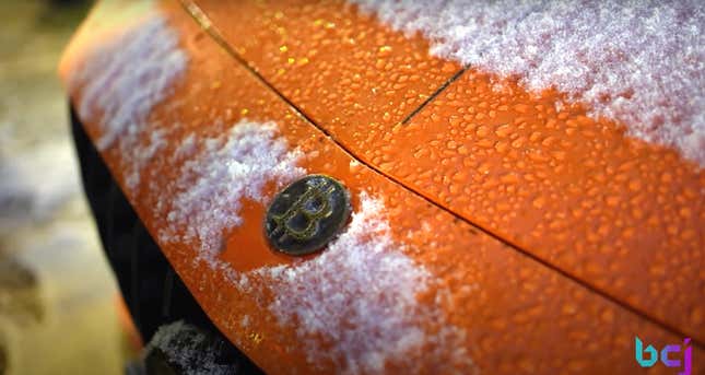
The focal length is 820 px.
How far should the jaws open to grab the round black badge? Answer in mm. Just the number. 66
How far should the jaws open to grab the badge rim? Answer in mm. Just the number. 67
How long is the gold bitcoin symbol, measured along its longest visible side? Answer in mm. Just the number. 54
